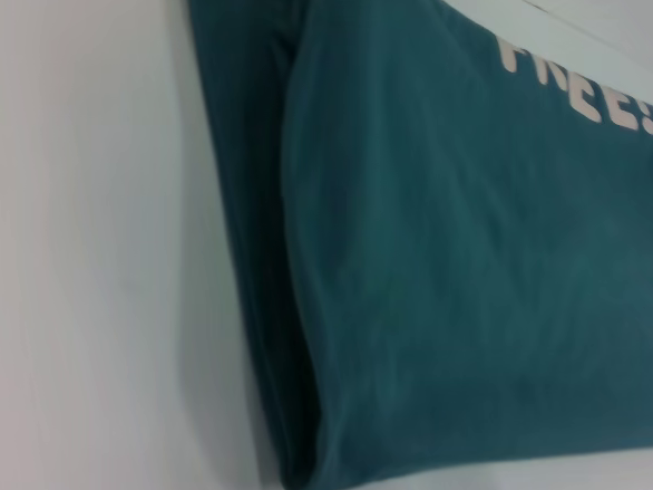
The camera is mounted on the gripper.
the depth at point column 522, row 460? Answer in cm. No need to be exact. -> 27
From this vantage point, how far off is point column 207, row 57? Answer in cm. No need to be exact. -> 26
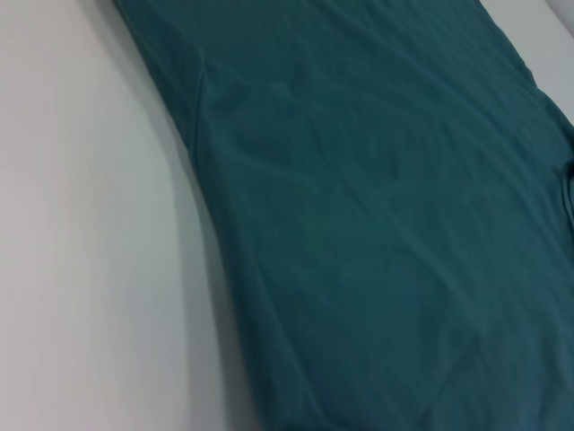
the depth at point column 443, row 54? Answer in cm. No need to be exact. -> 52
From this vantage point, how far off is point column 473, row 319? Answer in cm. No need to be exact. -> 30
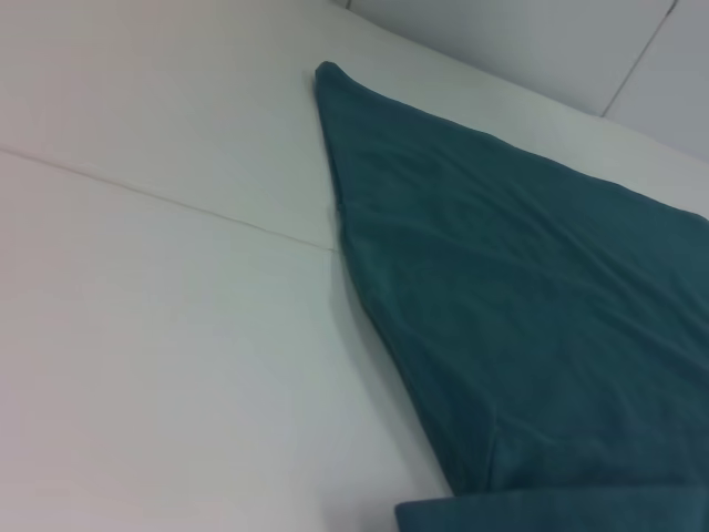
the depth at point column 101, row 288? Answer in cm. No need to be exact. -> 26
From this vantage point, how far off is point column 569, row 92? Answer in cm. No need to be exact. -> 94
